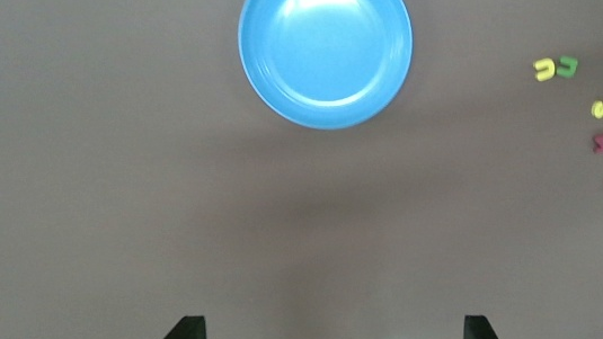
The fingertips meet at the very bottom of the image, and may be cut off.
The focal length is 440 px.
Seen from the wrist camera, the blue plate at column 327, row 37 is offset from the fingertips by 34 mm left.
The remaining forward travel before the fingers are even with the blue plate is 368 mm.
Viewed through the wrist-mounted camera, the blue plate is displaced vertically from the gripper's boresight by 176 mm up.
